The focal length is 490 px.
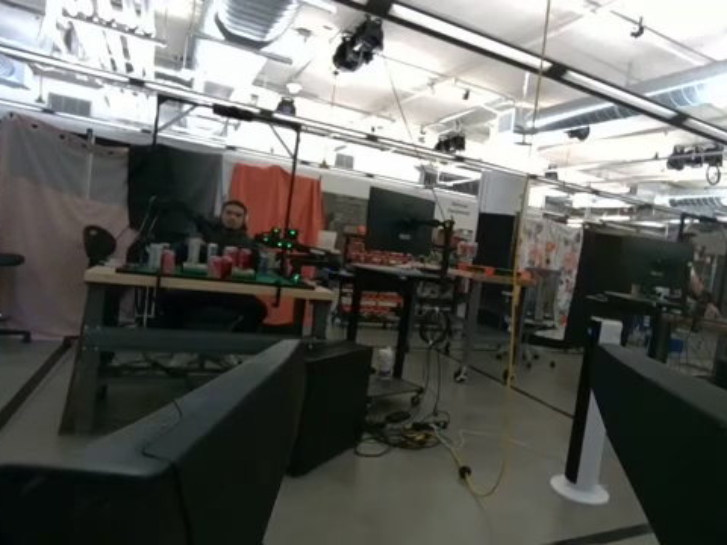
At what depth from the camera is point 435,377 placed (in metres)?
3.71

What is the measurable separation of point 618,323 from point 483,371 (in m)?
1.96

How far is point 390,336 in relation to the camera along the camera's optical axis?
4317mm

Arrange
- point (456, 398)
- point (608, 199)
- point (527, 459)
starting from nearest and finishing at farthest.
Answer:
point (527, 459)
point (456, 398)
point (608, 199)

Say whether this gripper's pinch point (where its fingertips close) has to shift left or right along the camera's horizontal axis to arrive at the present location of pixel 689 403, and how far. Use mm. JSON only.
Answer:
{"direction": "right", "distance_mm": 32}

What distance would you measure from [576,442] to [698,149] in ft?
13.11

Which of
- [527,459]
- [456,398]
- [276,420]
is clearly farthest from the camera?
[456,398]

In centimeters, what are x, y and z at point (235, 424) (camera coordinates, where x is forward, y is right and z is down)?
(7.3, -1.9, 2.2)

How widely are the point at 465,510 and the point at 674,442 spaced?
2.09 metres

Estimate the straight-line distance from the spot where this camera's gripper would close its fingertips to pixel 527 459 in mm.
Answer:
2620

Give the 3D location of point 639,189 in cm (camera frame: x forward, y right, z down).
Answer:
(497.3, 294.2, -88.1)

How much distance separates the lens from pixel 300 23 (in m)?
3.62

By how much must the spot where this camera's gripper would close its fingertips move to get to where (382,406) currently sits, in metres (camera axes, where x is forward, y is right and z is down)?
(2.908, 0.102, 0.805)

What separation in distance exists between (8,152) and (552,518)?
420.6cm

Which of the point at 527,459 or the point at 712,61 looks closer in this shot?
the point at 527,459

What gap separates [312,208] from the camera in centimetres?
381.2

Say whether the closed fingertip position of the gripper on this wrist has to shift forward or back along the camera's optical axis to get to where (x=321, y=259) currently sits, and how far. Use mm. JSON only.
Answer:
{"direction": "forward", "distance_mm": 2495}

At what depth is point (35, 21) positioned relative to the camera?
383.0 cm

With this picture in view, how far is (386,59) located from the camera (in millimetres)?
4077

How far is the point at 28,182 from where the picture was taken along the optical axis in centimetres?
380.3

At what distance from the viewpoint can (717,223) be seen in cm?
460.7

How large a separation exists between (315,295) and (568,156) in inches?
160.01

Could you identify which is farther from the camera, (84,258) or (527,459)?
(84,258)

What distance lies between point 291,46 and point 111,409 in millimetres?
2761

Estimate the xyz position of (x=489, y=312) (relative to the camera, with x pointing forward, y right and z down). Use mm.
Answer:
(3987, 1050, 332)

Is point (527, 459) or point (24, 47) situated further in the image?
point (24, 47)

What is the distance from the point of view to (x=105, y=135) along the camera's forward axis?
4115mm
